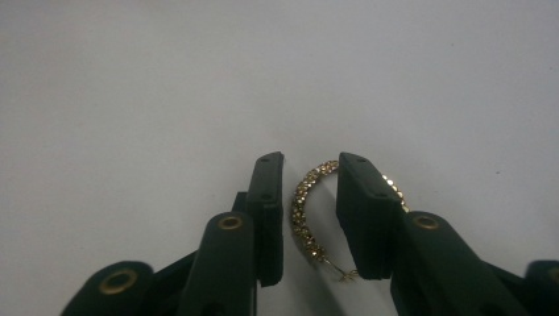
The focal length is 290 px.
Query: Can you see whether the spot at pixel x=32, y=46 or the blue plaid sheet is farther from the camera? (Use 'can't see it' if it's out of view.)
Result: can't see it
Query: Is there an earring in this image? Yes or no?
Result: yes
